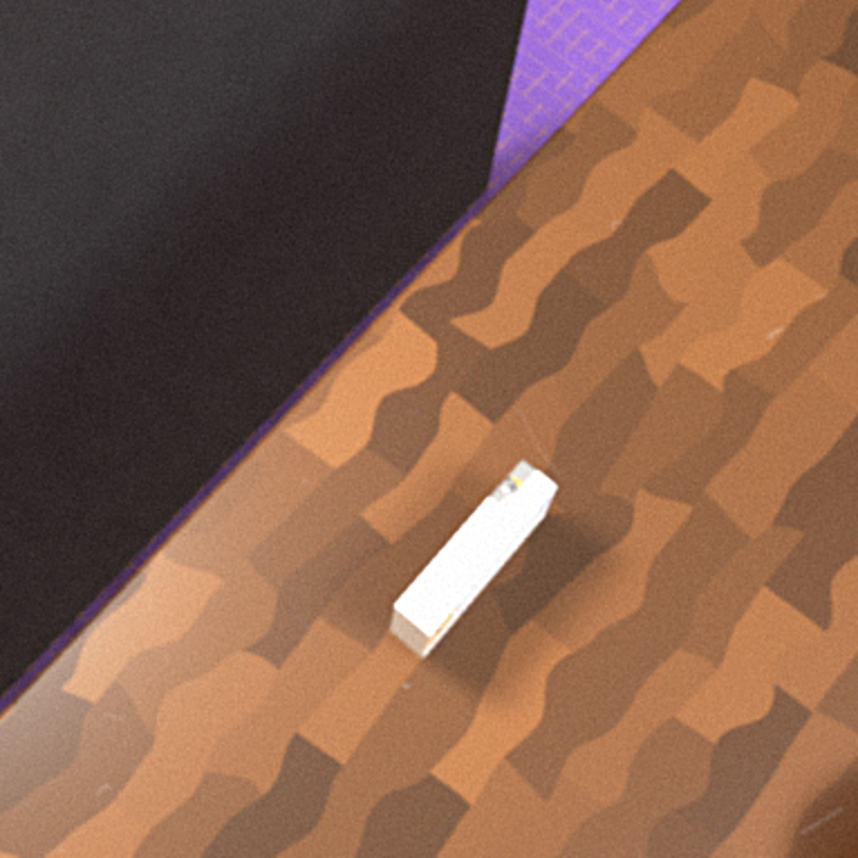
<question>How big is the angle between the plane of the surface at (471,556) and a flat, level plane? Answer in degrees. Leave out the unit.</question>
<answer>0</answer>
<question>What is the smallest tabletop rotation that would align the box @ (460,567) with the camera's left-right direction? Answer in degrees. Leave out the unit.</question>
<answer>50</answer>
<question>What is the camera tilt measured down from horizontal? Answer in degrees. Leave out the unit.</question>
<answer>69</answer>
